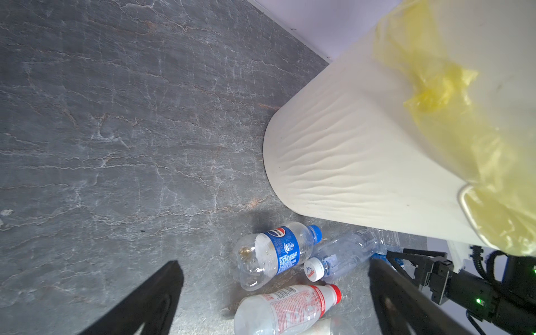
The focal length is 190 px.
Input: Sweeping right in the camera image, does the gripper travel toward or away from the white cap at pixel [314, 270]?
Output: toward
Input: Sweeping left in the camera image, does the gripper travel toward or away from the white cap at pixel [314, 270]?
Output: away from
